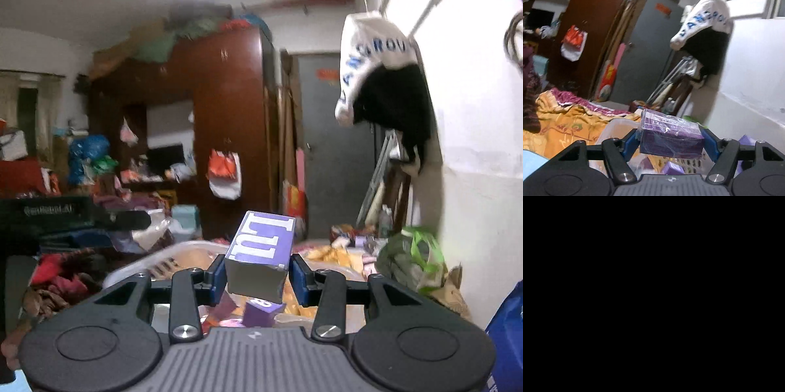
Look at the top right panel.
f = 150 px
teleop here, will the purple pack located at (670, 136) fit between the pads at 12 centimetres open? Yes
The purple pack located at (670, 136) vs the orange patterned cover located at (561, 126), which is nearer the lens? The purple pack
Can you measure the purple pack located at (670, 136) to the orange patterned cover located at (561, 126)? (Unit: cm) 80 centimetres
please estimate depth for the white plastic basket located at (613, 127)
(Unit: cm) 28 centimetres
